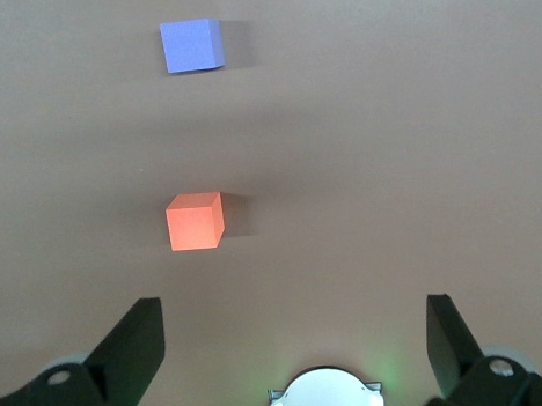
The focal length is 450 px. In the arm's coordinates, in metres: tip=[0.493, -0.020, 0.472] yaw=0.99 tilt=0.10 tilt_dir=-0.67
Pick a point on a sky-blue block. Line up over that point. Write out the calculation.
Sky-blue block: pixel (191, 43)
Going straight down, the gripper lands at: (316, 109)
Error right in the picture ≈ -0.149 m
Error up in the picture ≈ 0.094 m
Picture right, in the arm's axes = (cos(yaw), sin(yaw)) = (cos(0.99), sin(0.99)) = (0.549, 0.836)
Picture up, in the arm's axes = (-sin(yaw), cos(yaw)) = (-0.836, 0.549)
Move = error right × picture right + error up × picture up = -0.149 × (0.549, 0.836) + 0.094 × (-0.836, 0.549) = (-0.160, -0.073) m
New position = tip + move = (0.493, -0.020) + (-0.160, -0.073) = (0.333, -0.093) m
Length of the move = √((-0.160)² + (-0.073)²) = 0.176 m
Lined up before moving (within 0.02 m)? 0.176 ≥ 0.02, so no
